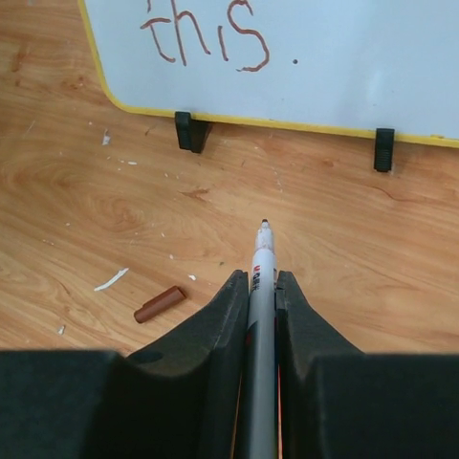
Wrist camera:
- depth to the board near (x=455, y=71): 10.2 inches.
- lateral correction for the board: Right.
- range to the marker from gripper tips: 2.7 inches.
